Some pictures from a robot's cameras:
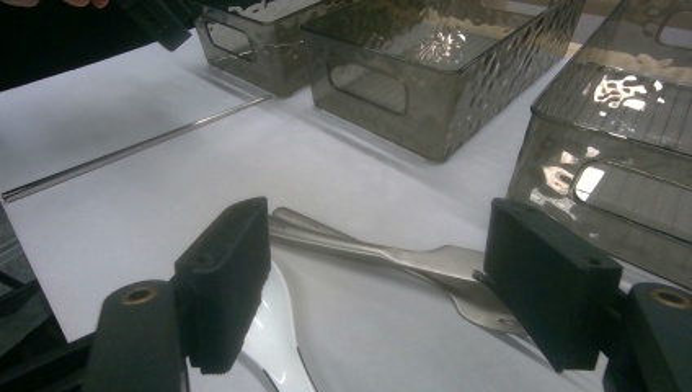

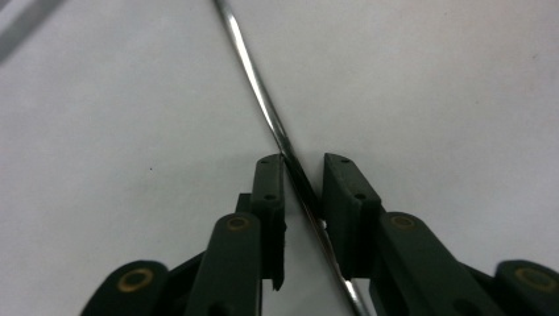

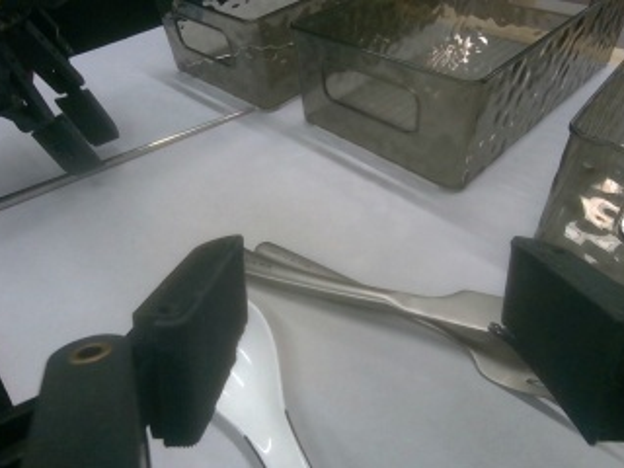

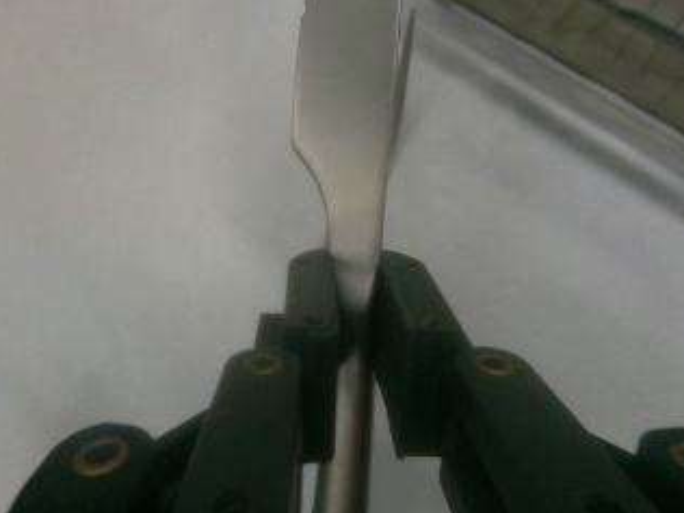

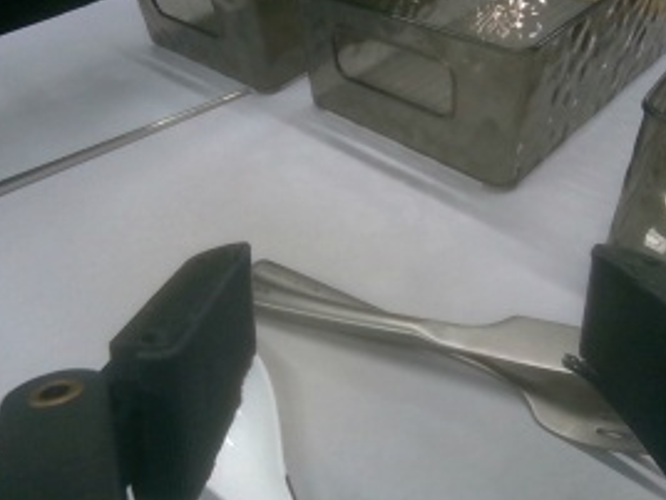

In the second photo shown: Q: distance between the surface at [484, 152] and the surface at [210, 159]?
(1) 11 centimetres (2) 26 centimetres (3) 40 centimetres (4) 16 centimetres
1
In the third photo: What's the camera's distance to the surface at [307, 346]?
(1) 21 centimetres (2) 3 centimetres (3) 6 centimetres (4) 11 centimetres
1
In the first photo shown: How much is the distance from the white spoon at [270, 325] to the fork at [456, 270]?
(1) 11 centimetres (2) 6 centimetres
1
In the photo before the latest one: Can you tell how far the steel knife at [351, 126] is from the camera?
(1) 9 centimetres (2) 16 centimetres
1
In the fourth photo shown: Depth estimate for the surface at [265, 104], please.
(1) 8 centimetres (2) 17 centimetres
2
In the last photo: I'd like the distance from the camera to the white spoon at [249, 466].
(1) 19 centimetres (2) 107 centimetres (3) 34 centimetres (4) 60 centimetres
1
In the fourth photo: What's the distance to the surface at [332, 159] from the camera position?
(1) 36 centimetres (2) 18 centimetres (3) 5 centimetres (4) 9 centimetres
4
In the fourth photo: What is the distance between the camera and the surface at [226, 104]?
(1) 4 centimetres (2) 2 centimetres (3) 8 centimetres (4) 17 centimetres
4
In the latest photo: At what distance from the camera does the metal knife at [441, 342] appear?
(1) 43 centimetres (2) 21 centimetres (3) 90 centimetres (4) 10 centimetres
2
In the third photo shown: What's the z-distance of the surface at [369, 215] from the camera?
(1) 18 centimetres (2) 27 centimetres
2
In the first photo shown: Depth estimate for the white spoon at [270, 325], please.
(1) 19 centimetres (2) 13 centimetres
1
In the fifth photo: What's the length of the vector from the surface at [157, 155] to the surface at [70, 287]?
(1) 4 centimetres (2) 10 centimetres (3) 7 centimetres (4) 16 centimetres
2
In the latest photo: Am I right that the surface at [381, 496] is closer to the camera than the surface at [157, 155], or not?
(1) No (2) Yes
2
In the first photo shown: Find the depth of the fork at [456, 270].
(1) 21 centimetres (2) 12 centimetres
1
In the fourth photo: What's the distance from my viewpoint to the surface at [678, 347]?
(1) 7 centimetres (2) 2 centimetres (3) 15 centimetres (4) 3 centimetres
3
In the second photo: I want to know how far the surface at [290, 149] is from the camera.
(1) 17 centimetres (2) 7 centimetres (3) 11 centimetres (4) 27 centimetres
3
